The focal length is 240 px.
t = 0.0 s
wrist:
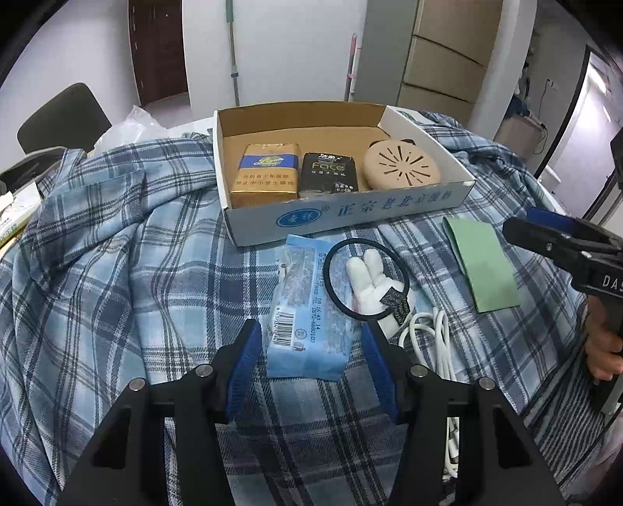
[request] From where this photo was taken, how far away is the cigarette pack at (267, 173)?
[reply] 7.2 in
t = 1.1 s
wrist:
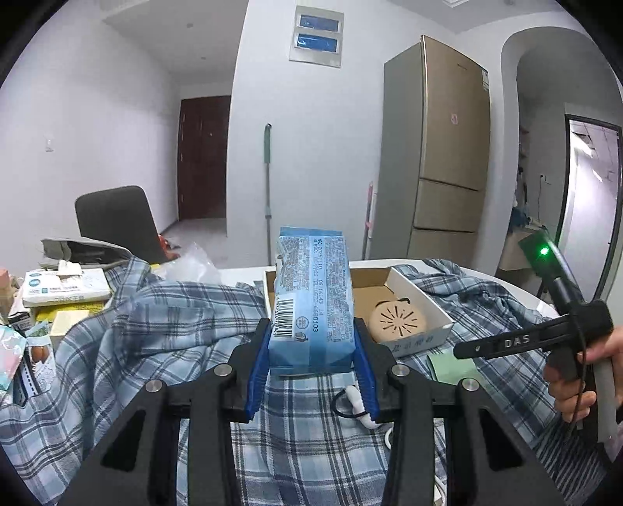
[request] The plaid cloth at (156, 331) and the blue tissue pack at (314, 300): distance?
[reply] 8.5 in
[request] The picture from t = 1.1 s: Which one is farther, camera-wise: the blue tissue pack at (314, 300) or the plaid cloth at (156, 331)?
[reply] the plaid cloth
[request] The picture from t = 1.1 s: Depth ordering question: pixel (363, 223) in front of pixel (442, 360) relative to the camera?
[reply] no
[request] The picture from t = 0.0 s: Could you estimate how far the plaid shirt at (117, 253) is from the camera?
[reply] 5.3 in
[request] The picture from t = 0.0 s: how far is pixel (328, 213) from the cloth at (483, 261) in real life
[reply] 5.8 in
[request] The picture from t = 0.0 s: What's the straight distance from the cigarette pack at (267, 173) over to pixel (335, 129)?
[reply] 6.4 in
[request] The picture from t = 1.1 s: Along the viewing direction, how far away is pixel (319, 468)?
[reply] 5.6 in
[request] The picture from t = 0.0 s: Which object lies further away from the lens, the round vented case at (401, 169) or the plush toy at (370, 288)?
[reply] the round vented case
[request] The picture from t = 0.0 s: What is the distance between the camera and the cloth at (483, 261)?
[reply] 6.9 in
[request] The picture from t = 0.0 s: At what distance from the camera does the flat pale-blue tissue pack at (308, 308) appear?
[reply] 4.7 in
